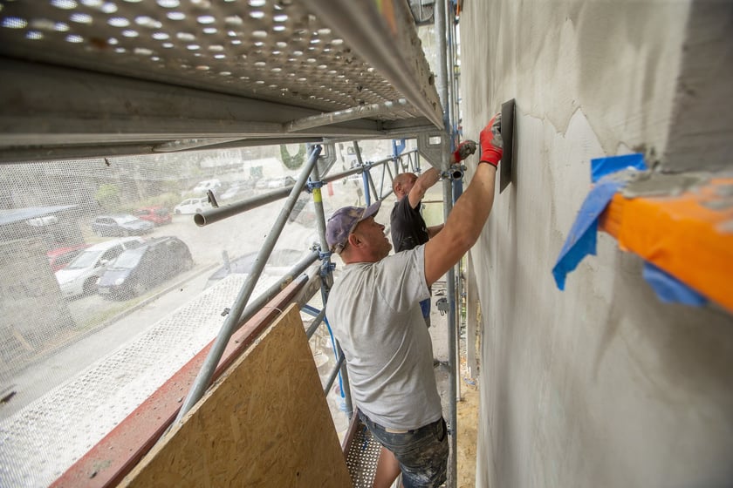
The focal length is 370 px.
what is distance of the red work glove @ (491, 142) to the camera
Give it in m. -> The red work glove @ (491, 142) sits about 1.273 metres away.
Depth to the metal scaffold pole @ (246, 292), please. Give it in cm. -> Close to 153.1 centimetres.
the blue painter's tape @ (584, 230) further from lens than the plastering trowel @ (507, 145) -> No.
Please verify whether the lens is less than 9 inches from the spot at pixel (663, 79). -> No.
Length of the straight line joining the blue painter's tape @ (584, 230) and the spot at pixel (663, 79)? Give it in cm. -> ~23.6 centimetres
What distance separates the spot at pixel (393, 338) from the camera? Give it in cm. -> Close to 169.2 centimetres.
